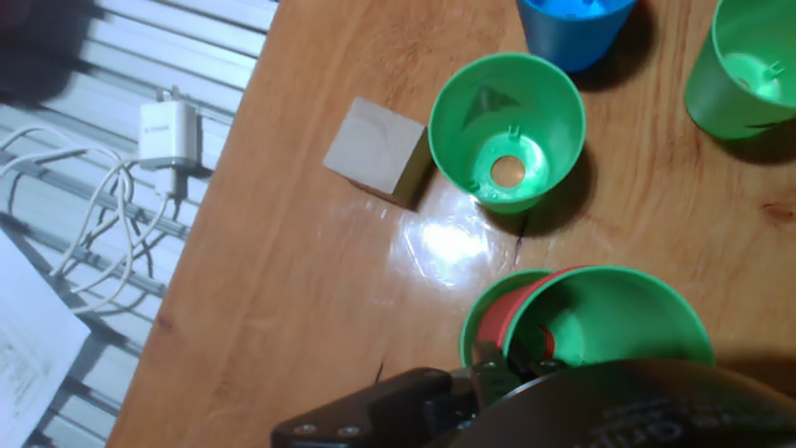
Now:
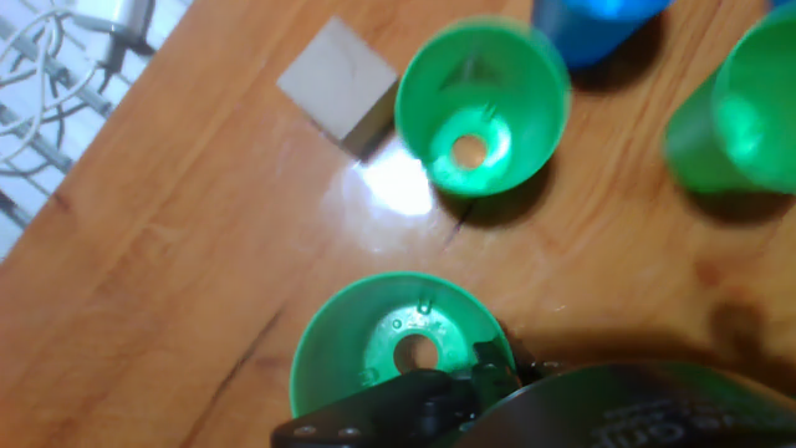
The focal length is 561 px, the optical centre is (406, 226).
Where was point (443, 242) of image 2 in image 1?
[510, 259]
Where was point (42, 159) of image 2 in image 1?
[140, 291]
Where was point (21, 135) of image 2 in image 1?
[118, 275]
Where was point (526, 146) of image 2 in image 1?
[557, 149]
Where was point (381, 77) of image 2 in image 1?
[410, 132]
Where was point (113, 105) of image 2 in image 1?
[188, 227]
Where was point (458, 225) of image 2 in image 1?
[519, 240]
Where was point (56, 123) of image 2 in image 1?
[144, 257]
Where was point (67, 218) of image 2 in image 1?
[173, 336]
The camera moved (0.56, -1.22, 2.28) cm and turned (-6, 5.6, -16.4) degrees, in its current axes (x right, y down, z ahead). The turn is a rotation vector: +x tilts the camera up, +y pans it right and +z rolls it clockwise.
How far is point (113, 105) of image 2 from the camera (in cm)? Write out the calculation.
In image 1: (188, 227)
Lens distortion: small
Without the rotation = (188, 227) rotated by (6, -5.6, 16.4) degrees = (138, 94)
Shift in x = 138 − 113 = 25 px
Pixels from centre = 138 − 406 = -268 px
Depth = (focal length × move right − pixels from centre × move ahead) ÷ shift = (561 × 0.56 − (-268) × 2.28) ÷ 25 = (314.16 − (-611.04)) ÷ 25 = 925.2 ÷ 25 = 37.0 cm
